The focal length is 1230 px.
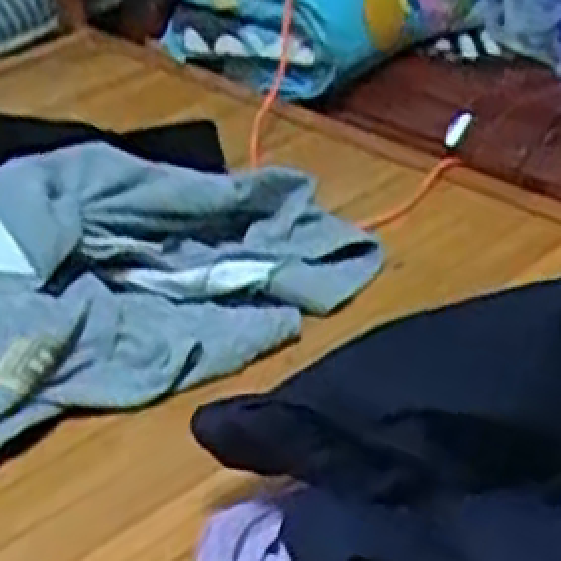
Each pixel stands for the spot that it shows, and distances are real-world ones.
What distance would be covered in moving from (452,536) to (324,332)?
0.31m

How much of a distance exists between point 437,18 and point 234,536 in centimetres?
75.3

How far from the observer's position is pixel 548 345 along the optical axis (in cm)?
70.9

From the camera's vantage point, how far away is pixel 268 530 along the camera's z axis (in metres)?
0.72

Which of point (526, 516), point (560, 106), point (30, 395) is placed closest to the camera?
point (526, 516)

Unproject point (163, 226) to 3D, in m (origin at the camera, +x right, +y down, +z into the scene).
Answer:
(-0.090, -0.041, 0.973)

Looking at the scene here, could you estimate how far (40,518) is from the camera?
2.589 ft

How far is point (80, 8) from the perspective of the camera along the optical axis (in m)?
1.45

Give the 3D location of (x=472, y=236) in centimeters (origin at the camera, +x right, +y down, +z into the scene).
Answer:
(16.3, -3.7, 104.4)

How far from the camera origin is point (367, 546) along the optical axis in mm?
626

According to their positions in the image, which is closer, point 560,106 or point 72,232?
point 72,232

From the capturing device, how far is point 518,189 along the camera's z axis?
1086 mm

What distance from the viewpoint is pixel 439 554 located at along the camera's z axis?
0.63 m

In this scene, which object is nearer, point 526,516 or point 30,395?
point 526,516

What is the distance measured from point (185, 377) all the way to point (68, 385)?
0.09 meters

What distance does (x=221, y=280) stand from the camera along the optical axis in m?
0.95

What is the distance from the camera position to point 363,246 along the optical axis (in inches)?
39.86

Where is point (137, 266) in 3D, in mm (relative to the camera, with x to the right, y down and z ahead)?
(-108, -10, 950)

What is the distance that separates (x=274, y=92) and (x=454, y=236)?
0.31 meters

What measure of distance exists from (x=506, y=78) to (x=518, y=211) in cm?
26.9

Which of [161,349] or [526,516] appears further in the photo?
[161,349]

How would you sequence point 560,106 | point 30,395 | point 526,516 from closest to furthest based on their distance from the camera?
point 526,516 → point 30,395 → point 560,106

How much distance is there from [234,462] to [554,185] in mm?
486
